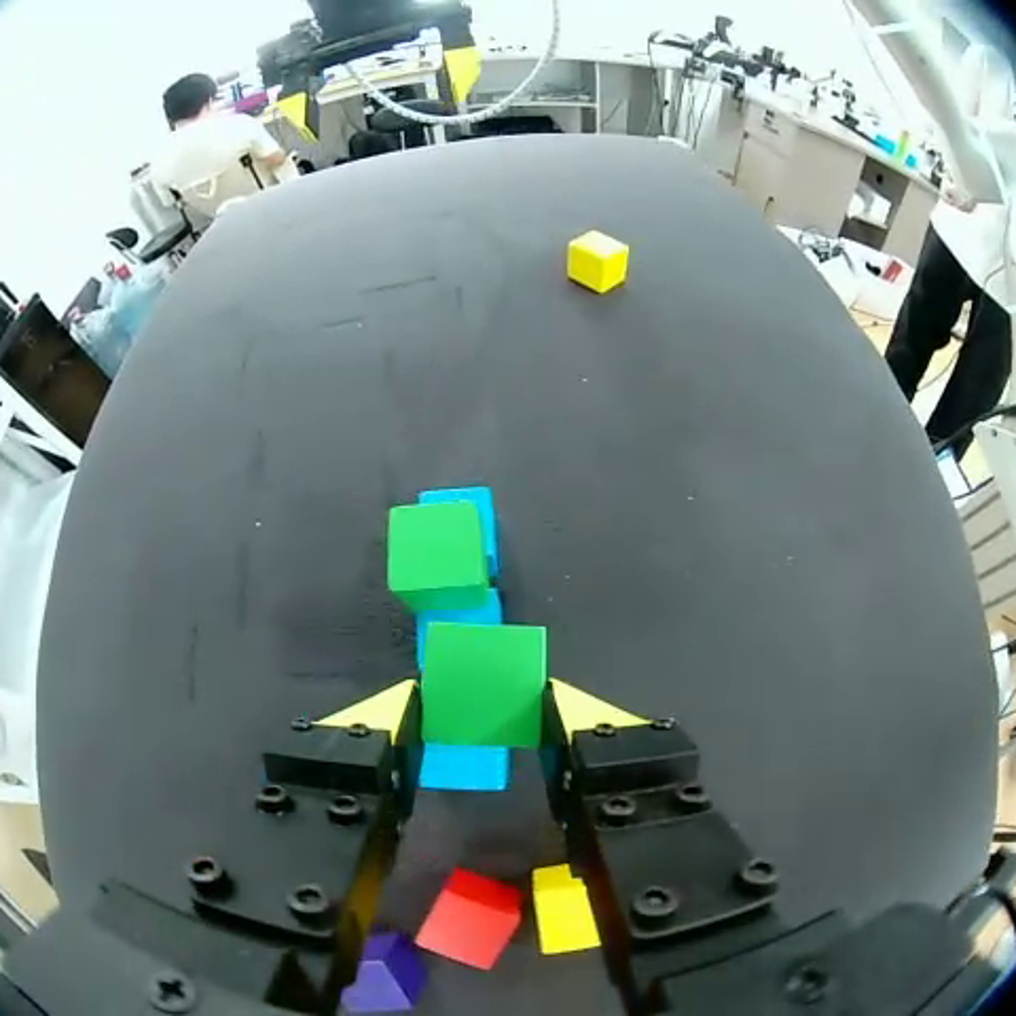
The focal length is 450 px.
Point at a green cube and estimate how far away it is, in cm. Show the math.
Pixel: (485, 674)
Edges: (419, 683), (544, 688)
Span in the image = sqrt((544 - 419)^2 + (688 - 683)^2) = 125 px
True span ≈ 3.1 cm
Distance from the camera = focal length * true span / span in the image = 450 * 3.1 / 125 = 11.2 cm
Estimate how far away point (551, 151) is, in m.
0.407
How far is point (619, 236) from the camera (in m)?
0.307
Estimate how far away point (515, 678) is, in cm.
10.6
